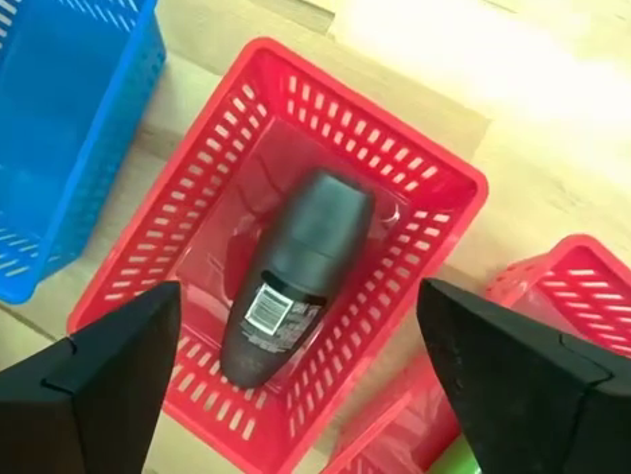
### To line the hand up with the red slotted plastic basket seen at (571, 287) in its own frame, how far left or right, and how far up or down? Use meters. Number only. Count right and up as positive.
(0.125, -0.037)

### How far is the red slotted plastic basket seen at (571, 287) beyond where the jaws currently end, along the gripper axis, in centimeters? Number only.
7.7

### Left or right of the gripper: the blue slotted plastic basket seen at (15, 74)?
left

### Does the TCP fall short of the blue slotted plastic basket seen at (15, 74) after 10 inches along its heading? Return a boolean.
False

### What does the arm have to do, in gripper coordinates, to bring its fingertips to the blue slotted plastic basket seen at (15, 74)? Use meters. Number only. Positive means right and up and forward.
(-0.154, 0.051, 0.165)

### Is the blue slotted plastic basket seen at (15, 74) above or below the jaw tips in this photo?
Above

